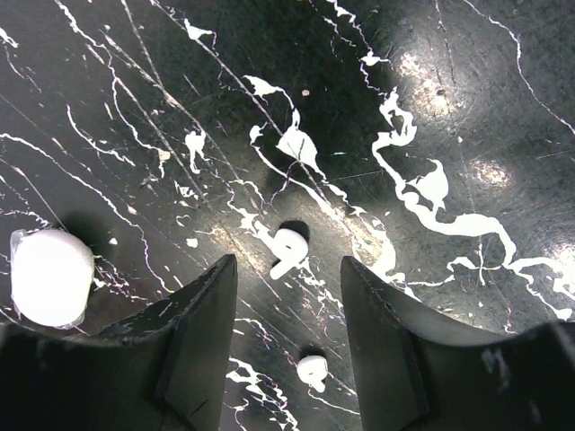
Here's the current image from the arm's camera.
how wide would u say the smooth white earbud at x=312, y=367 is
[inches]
My estimate is 0.7in.

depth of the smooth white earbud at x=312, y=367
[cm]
That's 21.0cm.

